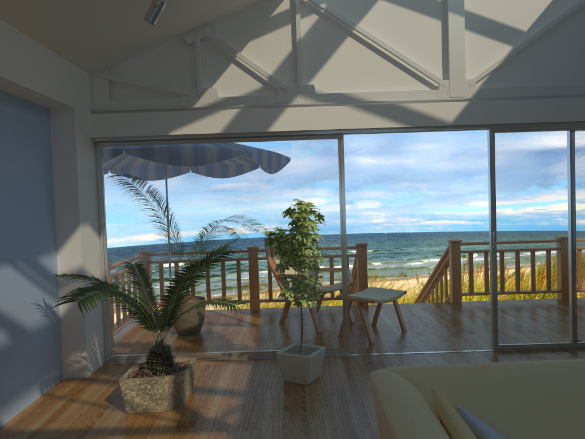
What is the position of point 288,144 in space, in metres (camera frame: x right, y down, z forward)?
(-0.03, -0.66, 4.51)

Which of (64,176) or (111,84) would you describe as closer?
(64,176)

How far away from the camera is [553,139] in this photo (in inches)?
175

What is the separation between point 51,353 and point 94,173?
154 cm

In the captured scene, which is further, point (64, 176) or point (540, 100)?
point (540, 100)

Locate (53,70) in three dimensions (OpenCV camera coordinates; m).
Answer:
(-1.76, -1.10, 3.74)

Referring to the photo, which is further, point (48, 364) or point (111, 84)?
point (111, 84)

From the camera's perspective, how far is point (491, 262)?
448 cm

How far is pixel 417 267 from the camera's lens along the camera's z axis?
11044mm

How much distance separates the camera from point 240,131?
14.4 feet

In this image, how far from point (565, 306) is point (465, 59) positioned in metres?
2.35

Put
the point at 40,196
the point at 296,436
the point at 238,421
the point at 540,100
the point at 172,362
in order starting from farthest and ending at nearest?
the point at 540,100 → the point at 40,196 → the point at 172,362 → the point at 238,421 → the point at 296,436

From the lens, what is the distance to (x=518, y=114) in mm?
4375

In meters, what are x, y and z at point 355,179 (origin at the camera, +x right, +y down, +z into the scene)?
(1.38, -0.87, 11.06)

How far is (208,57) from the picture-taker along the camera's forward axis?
175 inches

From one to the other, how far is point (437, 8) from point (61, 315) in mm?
4125

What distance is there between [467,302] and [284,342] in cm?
311

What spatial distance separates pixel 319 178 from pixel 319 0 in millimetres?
1531

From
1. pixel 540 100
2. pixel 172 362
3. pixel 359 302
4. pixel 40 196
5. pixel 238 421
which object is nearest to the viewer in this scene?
pixel 238 421

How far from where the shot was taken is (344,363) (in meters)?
4.31

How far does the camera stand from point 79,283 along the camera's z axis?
163 inches

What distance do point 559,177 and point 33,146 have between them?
4.35 m

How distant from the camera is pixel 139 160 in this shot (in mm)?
4512
